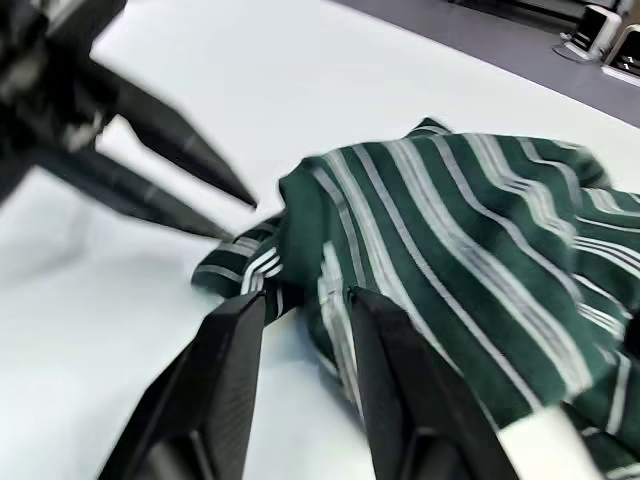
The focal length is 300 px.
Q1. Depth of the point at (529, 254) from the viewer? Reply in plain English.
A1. The camera sees the point at (529, 254) at a depth of 14.4 centimetres.

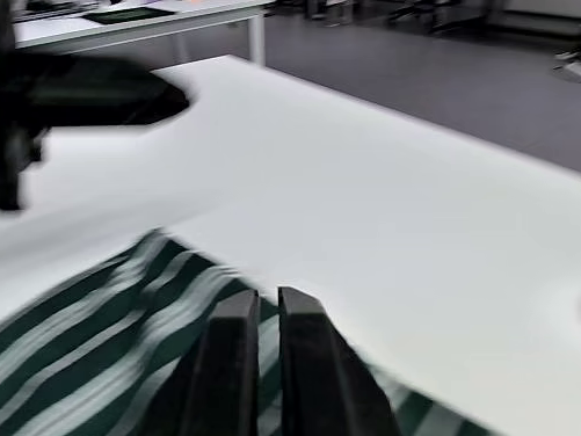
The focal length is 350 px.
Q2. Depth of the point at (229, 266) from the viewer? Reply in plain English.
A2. The camera sees the point at (229, 266) at a depth of 23.5 centimetres.

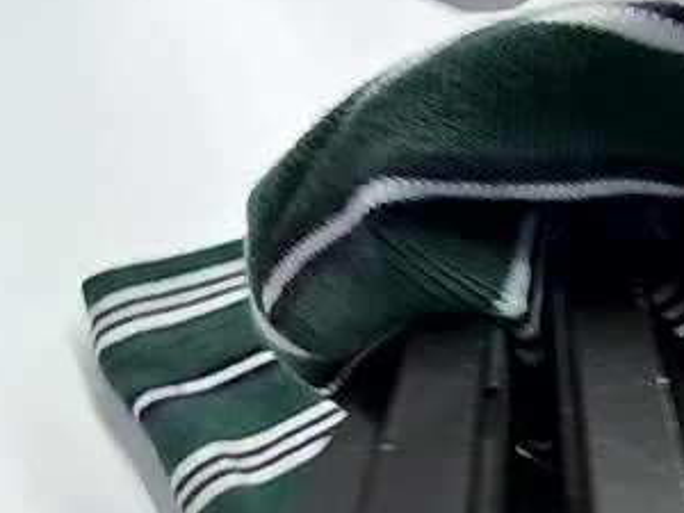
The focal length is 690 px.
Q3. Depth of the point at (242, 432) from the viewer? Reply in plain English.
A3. The camera sees the point at (242, 432) at a depth of 14.7 centimetres.

